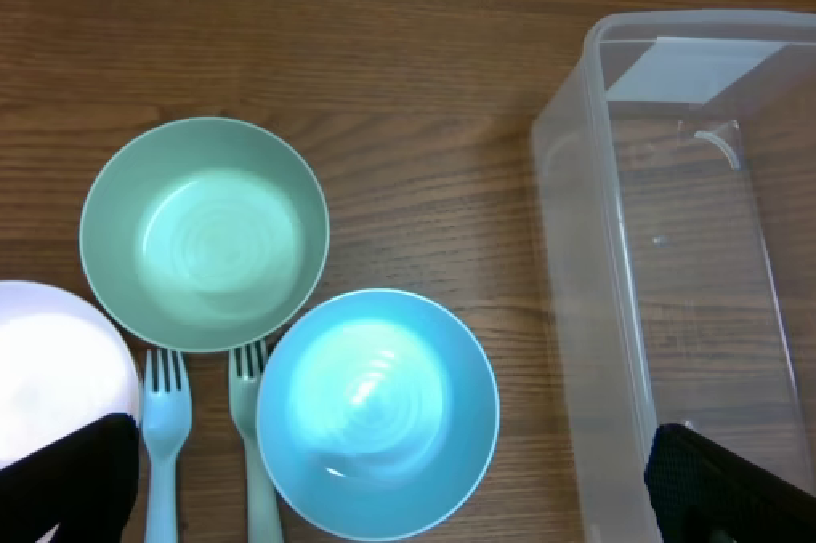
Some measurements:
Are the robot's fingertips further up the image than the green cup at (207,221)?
no
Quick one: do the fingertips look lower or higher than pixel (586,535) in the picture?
higher
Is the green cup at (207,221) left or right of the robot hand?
left
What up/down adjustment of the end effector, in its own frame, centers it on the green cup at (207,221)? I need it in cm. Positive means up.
-4.2
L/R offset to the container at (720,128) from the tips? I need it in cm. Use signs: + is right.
+23.3
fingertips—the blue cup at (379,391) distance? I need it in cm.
20.8
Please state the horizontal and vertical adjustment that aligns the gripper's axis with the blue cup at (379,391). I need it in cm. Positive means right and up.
[-0.9, -12.8]
